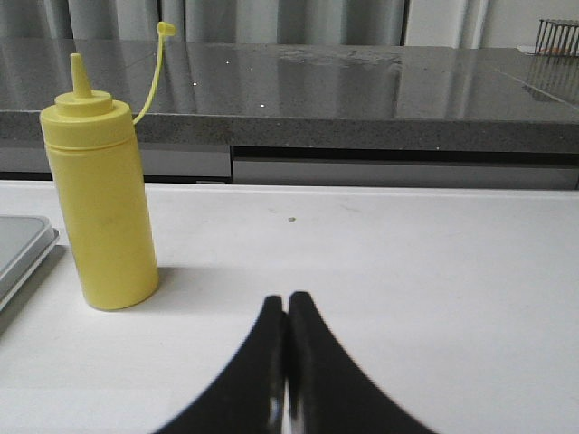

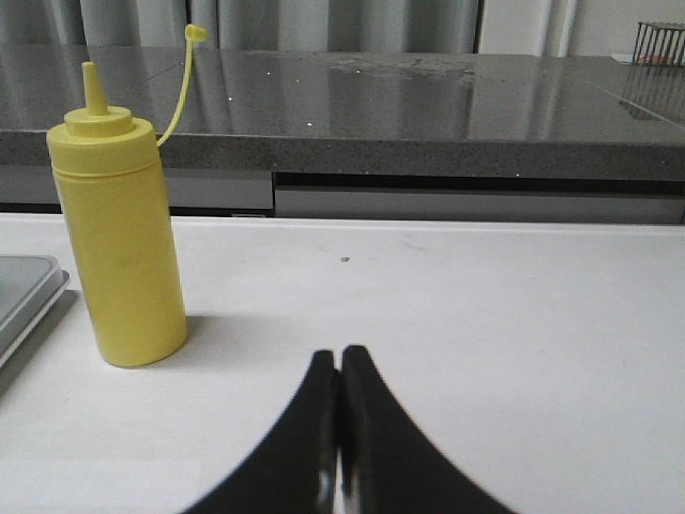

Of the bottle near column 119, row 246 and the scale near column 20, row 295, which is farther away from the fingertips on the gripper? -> The scale.
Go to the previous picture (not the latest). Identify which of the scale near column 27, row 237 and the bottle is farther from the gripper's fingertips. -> The scale.
